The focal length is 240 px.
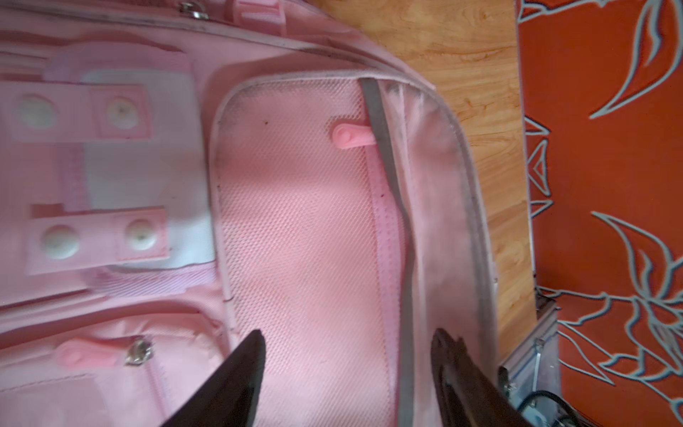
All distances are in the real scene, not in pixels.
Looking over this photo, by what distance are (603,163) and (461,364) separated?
1.783 ft

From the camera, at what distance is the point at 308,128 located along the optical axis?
15.0 centimetres

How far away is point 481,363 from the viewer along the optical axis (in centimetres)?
19.4

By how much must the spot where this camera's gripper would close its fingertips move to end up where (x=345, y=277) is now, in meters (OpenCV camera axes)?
(0.000, -0.005, 0.069)

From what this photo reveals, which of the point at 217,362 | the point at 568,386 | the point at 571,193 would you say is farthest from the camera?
the point at 568,386

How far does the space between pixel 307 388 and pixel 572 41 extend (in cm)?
60.4

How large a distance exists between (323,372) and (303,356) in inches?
0.72

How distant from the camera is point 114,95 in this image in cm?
11.8

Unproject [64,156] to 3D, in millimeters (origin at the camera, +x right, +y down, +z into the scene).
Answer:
(-137, -22, 116)

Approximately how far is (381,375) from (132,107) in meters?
0.217

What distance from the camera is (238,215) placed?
0.449 ft

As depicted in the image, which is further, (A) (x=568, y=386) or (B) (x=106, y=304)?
(A) (x=568, y=386)

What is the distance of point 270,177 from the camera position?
14.2cm

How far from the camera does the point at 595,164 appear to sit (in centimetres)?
42.4

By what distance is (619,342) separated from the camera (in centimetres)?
46.8

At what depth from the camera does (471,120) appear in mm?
359

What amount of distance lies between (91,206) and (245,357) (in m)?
0.112

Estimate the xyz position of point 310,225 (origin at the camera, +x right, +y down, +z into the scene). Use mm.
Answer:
(-23, 12, 152)

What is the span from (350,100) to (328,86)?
0.053ft

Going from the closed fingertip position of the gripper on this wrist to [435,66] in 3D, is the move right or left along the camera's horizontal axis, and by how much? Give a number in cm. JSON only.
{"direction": "right", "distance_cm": 11.9}

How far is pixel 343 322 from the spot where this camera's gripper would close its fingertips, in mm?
73

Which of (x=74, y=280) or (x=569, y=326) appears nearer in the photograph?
(x=74, y=280)

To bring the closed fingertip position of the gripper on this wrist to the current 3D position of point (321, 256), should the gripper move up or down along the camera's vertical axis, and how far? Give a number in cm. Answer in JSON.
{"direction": "up", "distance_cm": 2.0}

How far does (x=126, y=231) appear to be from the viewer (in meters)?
0.123

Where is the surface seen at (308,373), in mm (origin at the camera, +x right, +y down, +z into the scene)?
(-25, 103, 156)

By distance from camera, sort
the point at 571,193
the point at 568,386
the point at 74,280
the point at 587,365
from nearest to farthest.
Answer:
the point at 74,280
the point at 571,193
the point at 587,365
the point at 568,386

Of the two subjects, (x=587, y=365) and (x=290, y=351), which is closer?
(x=290, y=351)
